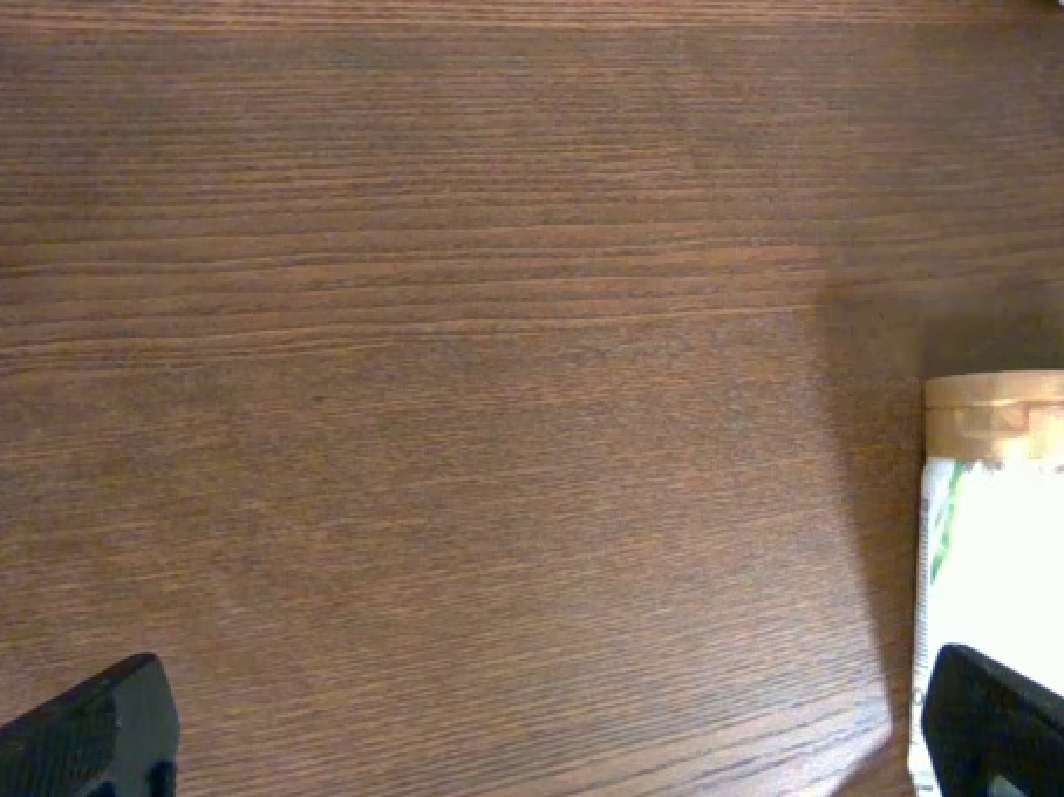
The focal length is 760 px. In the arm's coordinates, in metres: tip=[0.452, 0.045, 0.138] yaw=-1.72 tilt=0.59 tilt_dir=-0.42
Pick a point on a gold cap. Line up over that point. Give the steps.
Gold cap: pixel (1004, 413)
Going straight down, the gripper lands at: (465, 579)
Offset right in the picture ≈ 0.164 m
Offset up in the picture ≈ 0.054 m
Picture right, in the arm's axes = (cos(yaw), sin(yaw)) = (cos(-1.72), sin(-1.72)) = (-0.149, -0.989)
Picture up, in the arm's axes = (-sin(yaw), cos(yaw)) = (0.989, -0.149)
Move = offset right × picture right + offset up × picture up = 0.164 × (-0.149, -0.989) + 0.054 × (0.989, -0.149) = (0.029, -0.170) m
Goal = tip + move = (0.452, 0.045) + (0.029, -0.170) = (0.481, -0.125) m
Distance to move = √(0.029² + (-0.170)²) = 0.172 m
Lined up before moving (within 0.02 m)? 0.172 ≥ 0.02, so no
